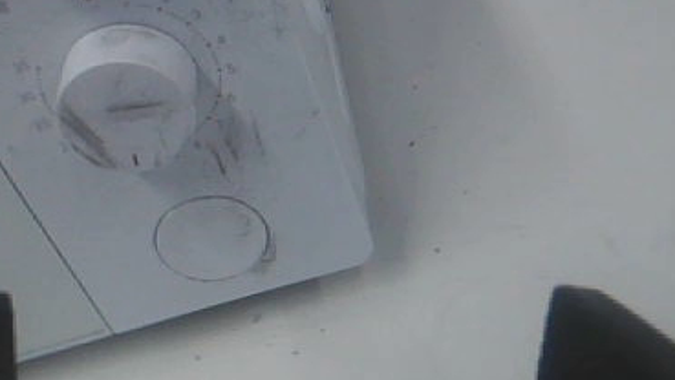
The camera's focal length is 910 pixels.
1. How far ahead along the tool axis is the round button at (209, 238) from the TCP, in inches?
~5.8 inches
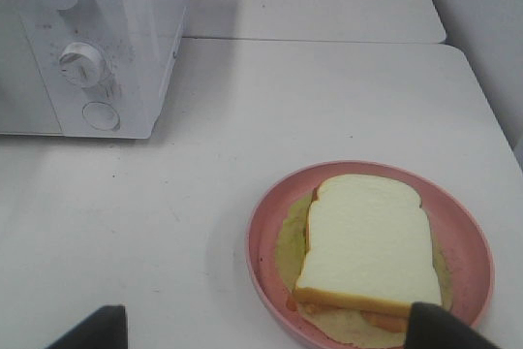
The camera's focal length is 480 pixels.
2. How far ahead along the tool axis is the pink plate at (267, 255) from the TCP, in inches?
~10.8 inches
